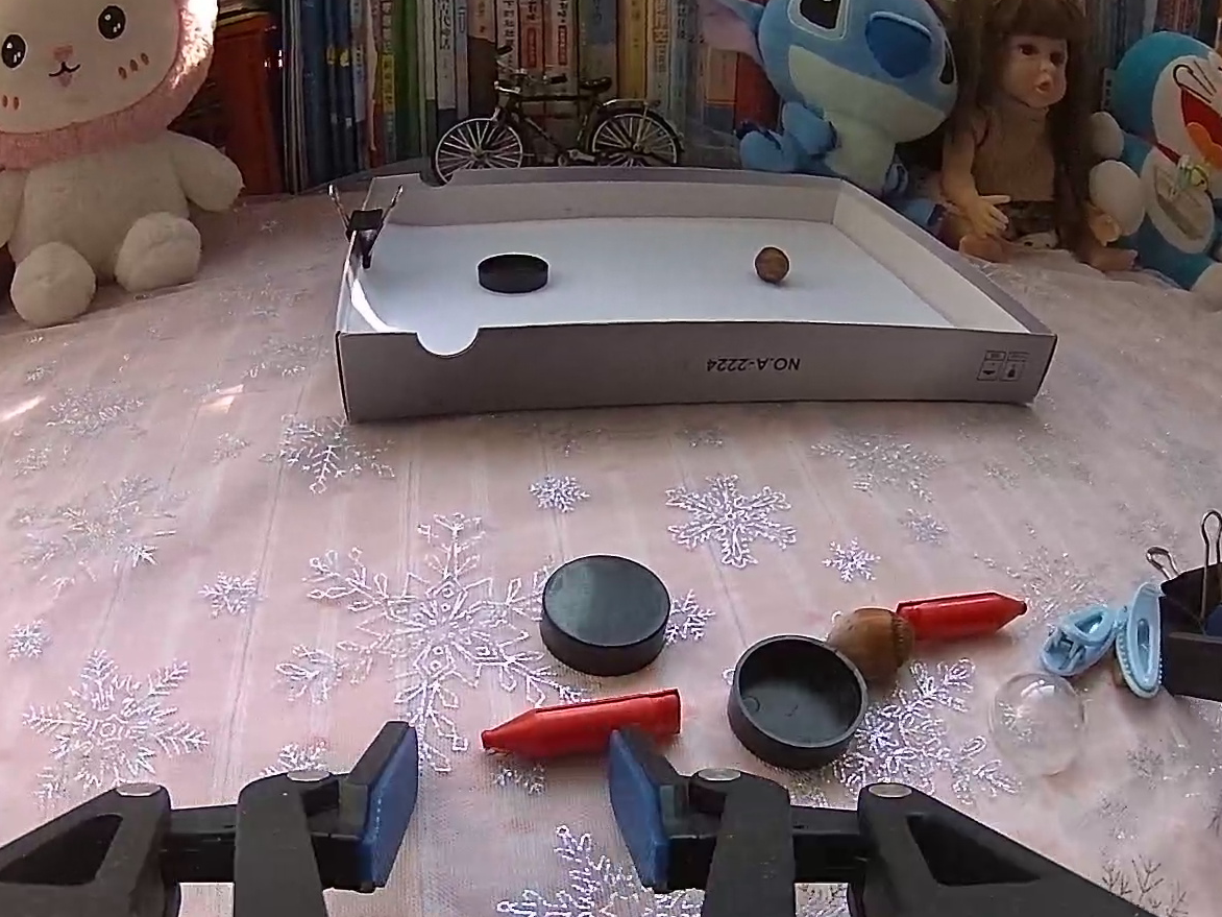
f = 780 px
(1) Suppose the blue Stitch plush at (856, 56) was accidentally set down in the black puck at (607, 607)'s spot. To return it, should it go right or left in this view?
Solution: right
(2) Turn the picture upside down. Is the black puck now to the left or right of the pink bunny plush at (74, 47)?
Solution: left
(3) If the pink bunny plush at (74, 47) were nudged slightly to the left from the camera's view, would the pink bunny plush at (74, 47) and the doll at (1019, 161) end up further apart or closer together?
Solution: further apart
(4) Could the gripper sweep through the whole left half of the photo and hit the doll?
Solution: no
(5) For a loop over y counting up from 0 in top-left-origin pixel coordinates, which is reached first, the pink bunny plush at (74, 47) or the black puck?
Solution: the pink bunny plush
